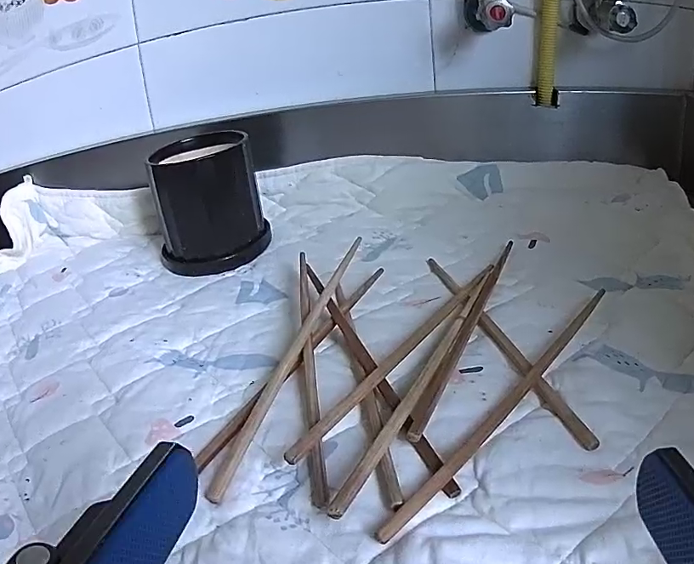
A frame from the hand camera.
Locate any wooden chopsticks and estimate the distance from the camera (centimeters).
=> (x=376, y=377), 30 centimetres
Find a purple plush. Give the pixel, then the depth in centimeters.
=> No purple plush in view, so I can't say.
